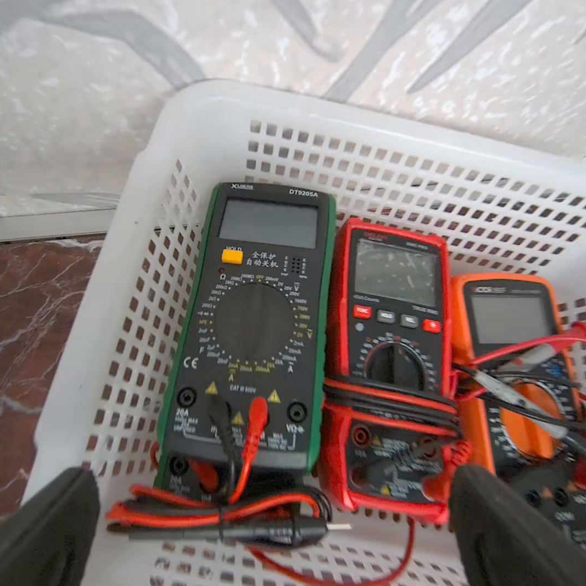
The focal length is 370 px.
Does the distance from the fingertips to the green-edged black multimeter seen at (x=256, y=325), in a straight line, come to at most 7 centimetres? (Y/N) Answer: N
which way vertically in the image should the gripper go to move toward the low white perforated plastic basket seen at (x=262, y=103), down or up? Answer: up
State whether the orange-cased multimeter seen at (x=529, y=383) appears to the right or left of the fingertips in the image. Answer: right
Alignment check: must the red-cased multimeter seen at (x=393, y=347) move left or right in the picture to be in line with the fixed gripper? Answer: left
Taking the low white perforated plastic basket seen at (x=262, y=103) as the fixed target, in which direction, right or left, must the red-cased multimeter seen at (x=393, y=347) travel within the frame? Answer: left
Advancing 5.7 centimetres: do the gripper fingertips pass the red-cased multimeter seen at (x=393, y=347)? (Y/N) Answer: N
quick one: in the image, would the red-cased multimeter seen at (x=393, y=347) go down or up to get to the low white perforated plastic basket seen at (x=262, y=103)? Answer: up
